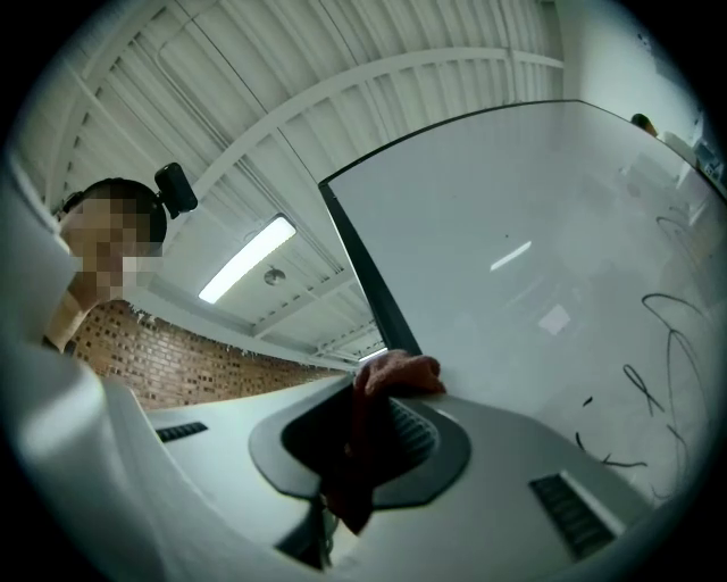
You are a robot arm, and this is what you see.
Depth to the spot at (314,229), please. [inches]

63.9in

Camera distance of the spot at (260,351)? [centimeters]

230.8cm

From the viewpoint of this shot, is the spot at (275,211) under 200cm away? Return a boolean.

true

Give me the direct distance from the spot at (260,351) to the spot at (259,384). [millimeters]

510mm

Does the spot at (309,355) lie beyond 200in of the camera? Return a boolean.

false

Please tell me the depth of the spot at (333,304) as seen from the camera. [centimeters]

268.9cm

